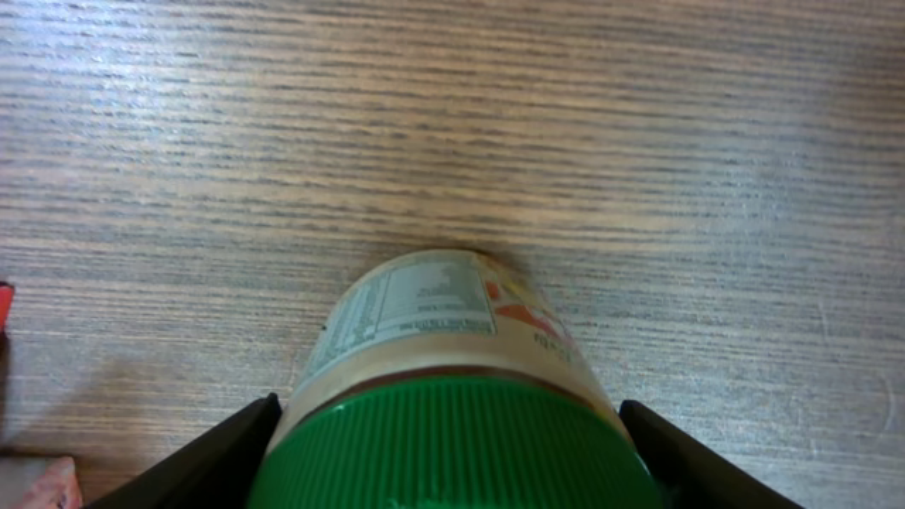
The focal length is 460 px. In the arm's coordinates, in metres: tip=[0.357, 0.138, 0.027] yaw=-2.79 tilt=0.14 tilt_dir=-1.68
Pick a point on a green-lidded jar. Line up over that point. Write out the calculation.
Green-lidded jar: at (450, 414)
Where the gripper would land: (440, 336)
Error right in the picture ≈ -0.001 m
Error up in the picture ≈ 0.022 m, after correcting for the viewing angle (in raw pixels, the point is below the landing spot)
Picture right, in the arm's axes = (cos(yaw), sin(yaw)) = (cos(-2.79), sin(-2.79)) = (-0.939, -0.344)
Picture up, in the arm's axes = (-sin(yaw), cos(yaw)) = (0.344, -0.939)
Move = error right × picture right + error up × picture up = -0.001 × (-0.939, -0.344) + 0.022 × (0.344, -0.939) = (0.009, -0.020) m
Goal = tip + move = (0.357, 0.138) + (0.009, -0.020) = (0.366, 0.118) m
Length of the move = √(0.009² + (-0.020)²) = 0.022 m
Lined up to begin with (within 0.02 m)? 0.022 ≥ 0.02, so no
